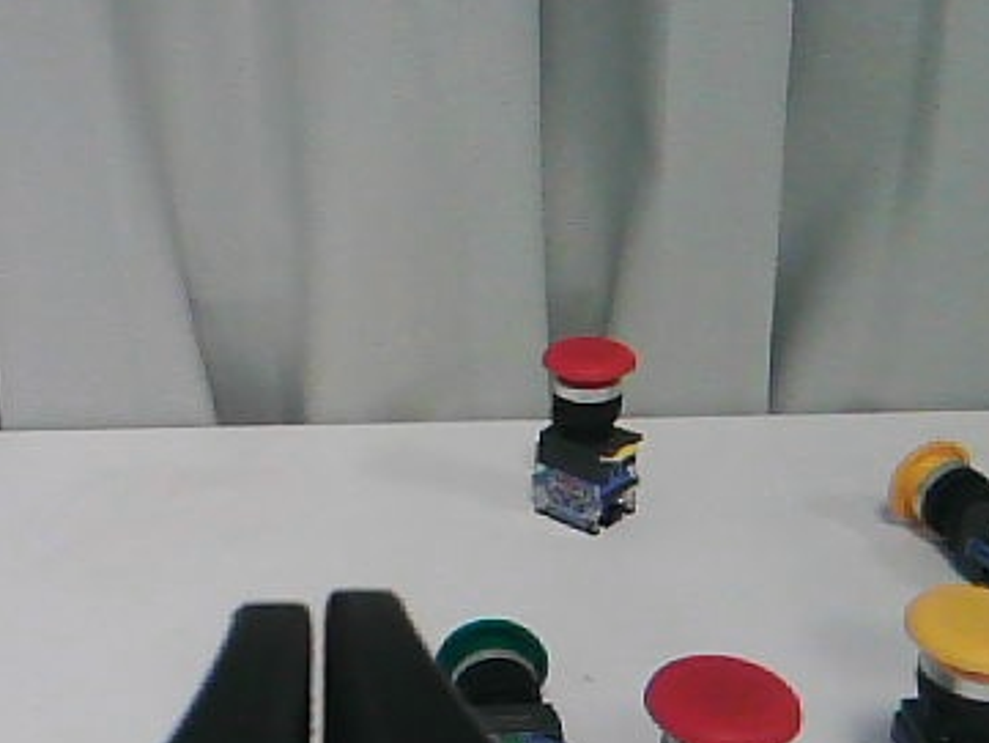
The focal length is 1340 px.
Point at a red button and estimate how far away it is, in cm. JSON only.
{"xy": [721, 708], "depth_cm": 35.9}
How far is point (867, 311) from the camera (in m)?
0.65
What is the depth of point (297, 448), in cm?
65.9
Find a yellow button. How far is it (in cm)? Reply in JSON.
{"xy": [979, 629], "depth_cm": 36.2}
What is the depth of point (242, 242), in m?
0.67
